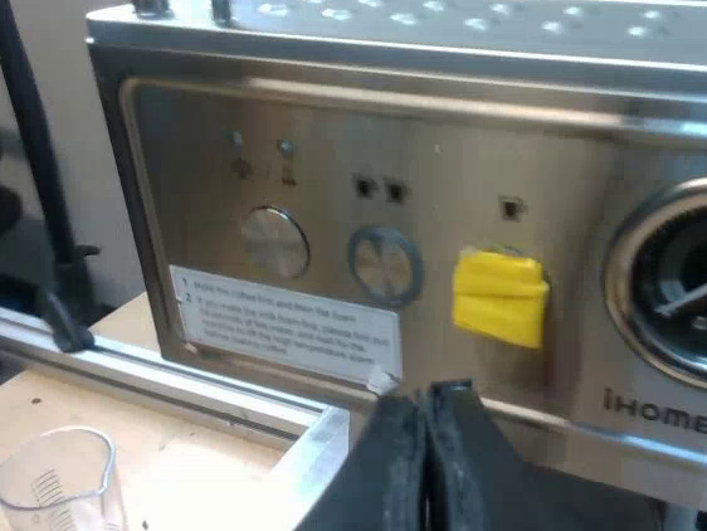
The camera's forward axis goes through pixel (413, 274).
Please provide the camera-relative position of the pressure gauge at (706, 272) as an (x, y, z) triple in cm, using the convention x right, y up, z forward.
(5.9, 0.0, 15.7)

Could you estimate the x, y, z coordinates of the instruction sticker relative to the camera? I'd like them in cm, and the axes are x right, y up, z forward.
(-2.2, -1.6, 20.2)

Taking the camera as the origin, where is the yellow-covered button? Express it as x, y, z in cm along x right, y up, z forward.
(1.9, -0.4, 17.0)

